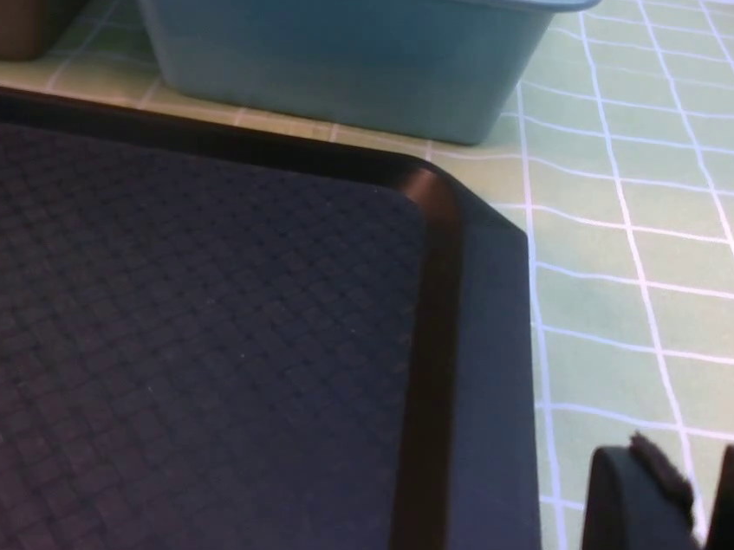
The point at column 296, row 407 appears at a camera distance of 258 millimetres.
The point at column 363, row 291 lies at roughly 303 millimetres from the camera.
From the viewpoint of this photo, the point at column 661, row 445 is 261 millimetres away.
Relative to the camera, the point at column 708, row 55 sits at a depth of 491 millimetres.
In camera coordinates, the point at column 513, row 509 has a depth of 212 millimetres.
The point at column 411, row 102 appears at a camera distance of 374 millimetres.
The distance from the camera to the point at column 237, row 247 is 316 millimetres.
